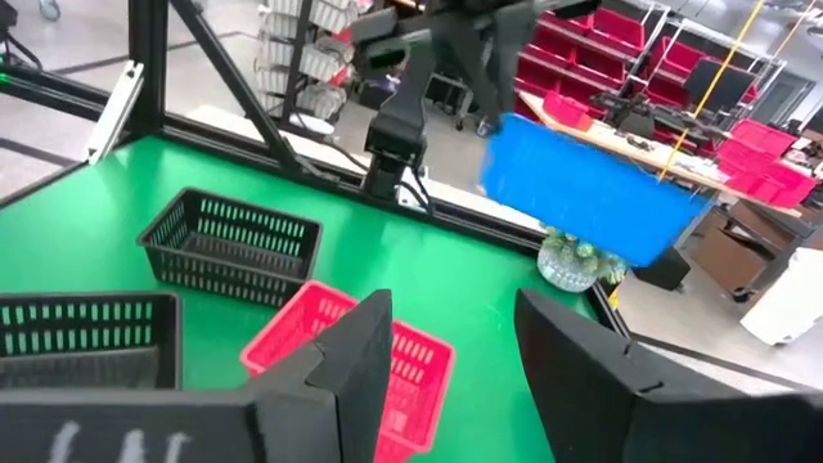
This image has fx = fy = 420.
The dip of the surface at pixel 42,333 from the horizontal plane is 78 degrees.
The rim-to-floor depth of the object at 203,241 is 5.1cm.
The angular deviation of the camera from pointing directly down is 59 degrees.
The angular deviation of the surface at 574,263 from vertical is 21 degrees.
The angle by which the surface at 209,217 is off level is 76 degrees.
